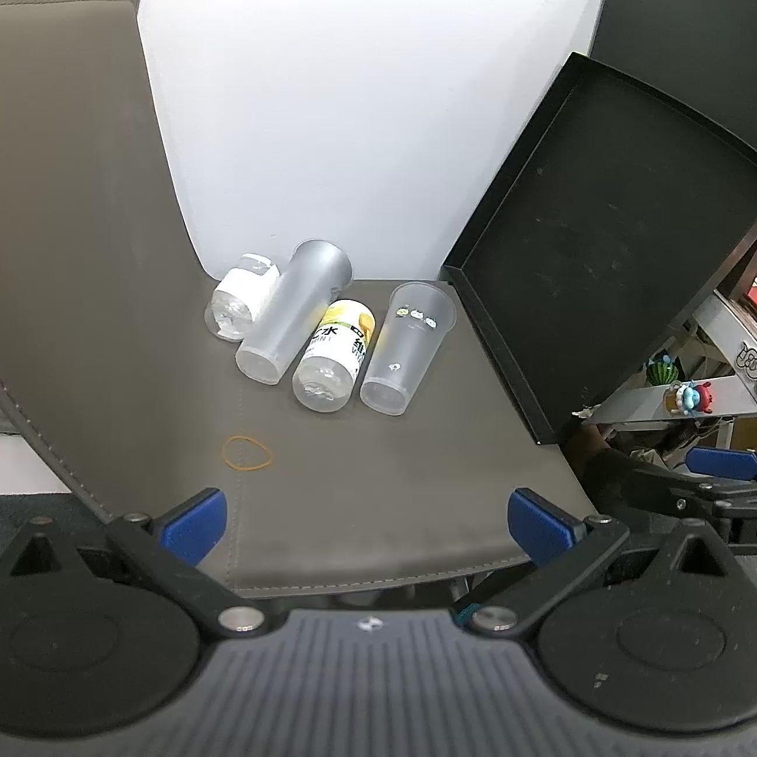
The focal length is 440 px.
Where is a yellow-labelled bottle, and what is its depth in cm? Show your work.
Position in the image: (336, 356)
Endpoints: (308, 343), (360, 368)
Size in pixels = √((360 − 308)² + (368 − 343)²) = 58 px
Real size ≈ 5.9 cm
Depth = focal length × real size ÷ size in pixels = 440 × 5.9 ÷ 58 = 44.8 cm
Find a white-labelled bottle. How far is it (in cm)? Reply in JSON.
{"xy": [243, 297], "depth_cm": 46.0}
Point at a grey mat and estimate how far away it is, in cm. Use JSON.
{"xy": [403, 466], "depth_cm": 43.1}
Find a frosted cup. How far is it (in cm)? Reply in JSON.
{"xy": [295, 318], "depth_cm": 46.6}
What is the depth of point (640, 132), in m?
0.372
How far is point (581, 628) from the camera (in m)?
0.055
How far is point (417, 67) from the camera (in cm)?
42.3
